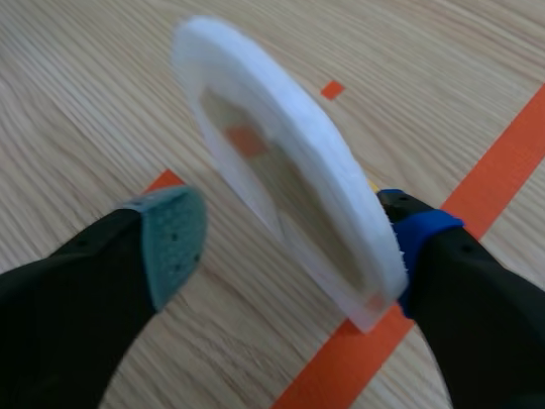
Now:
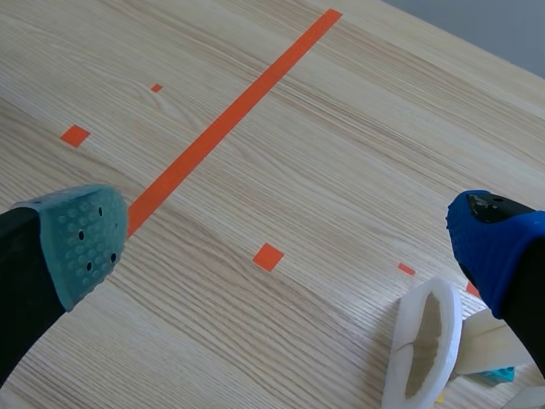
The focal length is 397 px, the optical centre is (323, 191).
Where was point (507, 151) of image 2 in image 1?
out of view
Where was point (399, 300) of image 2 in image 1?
out of view
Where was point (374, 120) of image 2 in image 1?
out of view
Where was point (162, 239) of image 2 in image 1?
out of view
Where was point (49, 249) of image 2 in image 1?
on the gripper
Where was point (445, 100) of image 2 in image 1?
out of view
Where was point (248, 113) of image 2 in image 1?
[542, 163]
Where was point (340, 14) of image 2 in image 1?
out of view
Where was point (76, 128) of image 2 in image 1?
[170, 177]
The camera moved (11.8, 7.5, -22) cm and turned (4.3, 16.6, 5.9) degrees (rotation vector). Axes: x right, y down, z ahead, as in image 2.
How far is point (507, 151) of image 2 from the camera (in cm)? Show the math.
In image 1: out of view, so can't triangulate
Depth ≈ 43.2 cm
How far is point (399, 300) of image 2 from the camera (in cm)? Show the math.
In image 1: out of view, so can't triangulate
Depth ≈ 33.3 cm
